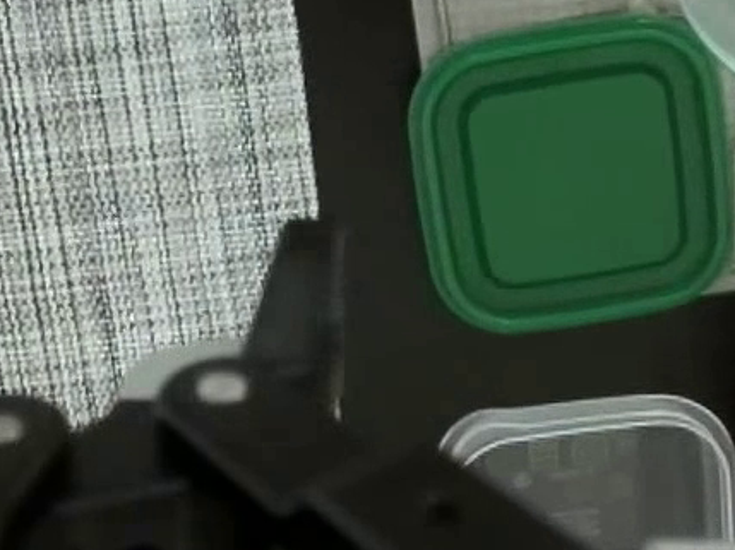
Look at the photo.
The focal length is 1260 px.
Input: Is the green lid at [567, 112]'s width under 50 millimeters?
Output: No.
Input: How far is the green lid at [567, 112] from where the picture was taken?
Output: 35.1 centimeters.
